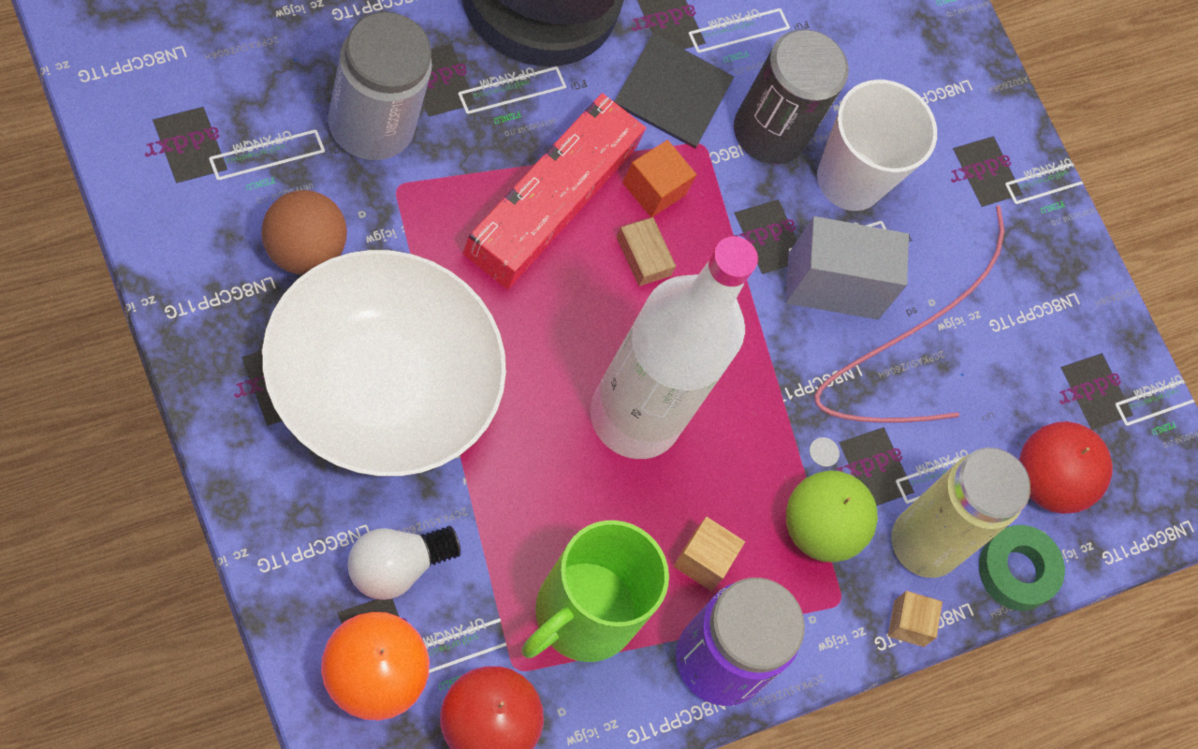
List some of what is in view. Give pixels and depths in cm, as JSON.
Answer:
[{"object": "bowl", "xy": [384, 362], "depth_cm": 169.4}]

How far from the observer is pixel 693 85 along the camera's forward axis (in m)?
1.848

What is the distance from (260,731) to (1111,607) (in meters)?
1.108

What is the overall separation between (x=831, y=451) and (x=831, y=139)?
0.259 m

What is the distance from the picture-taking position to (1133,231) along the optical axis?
3032 millimetres

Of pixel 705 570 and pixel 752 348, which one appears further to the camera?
pixel 752 348

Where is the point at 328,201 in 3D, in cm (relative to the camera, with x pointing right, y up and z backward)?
(-21.0, 13.5, -167.8)

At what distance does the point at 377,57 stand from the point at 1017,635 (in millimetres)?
1435

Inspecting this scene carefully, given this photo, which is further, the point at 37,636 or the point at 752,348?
the point at 37,636

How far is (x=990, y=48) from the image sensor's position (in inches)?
76.20

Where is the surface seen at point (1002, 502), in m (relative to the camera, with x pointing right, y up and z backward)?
(0.299, -0.095, -1.594)

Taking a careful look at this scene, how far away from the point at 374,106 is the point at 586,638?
44.4 cm

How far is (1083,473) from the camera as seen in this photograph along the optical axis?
67.59 inches

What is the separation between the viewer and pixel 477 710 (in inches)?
60.67

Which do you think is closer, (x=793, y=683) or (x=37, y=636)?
(x=793, y=683)

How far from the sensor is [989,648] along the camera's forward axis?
2.747 meters

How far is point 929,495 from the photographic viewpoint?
5.417 ft

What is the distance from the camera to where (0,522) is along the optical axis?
2.541 meters
